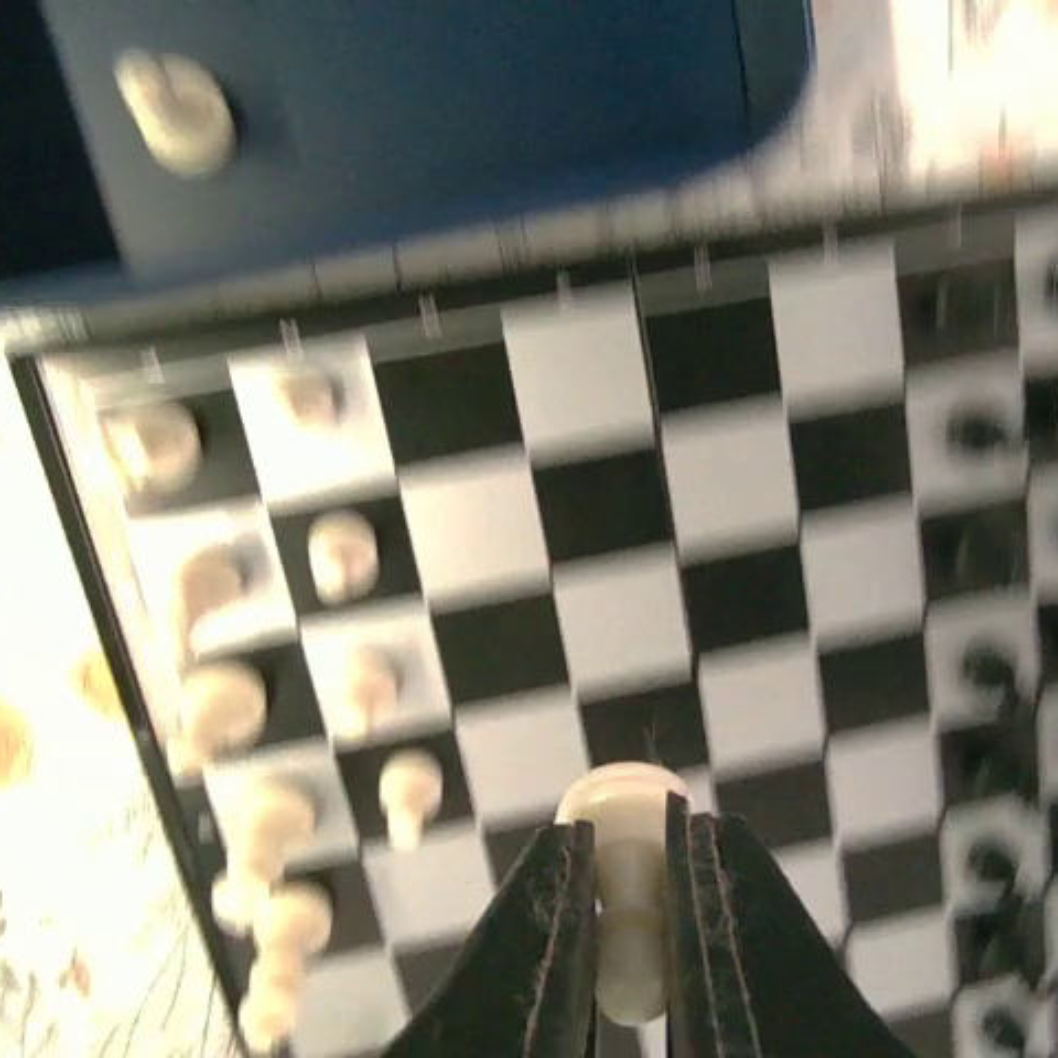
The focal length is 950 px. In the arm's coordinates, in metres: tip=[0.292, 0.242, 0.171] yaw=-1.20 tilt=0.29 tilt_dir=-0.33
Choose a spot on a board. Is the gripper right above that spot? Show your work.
Board: at (757, 479)
Going straight down, the gripper lands at: (647, 873)
Error right in the picture ≈ 0.054 m
Error up in the picture ≈ 0.014 m
Picture right, in the arm's axes = (cos(yaw), sin(yaw)) = (cos(-1.20), sin(-1.20)) = (0.362, -0.932)
Picture up, in the arm's axes = (-sin(yaw), cos(yaw)) = (0.932, 0.362)
Move = error right × picture right + error up × picture up = 0.054 × (0.362, -0.932) + 0.014 × (0.932, 0.362) = (0.033, -0.045) m
Goal = tip + move = (0.292, 0.242) + (0.033, -0.045) = (0.325, 0.197) m
Length of the move = √(0.033² + (-0.045)²) = 0.056 m
Lined up (within 0.02 m)? 0.056 ≥ 0.02, so no
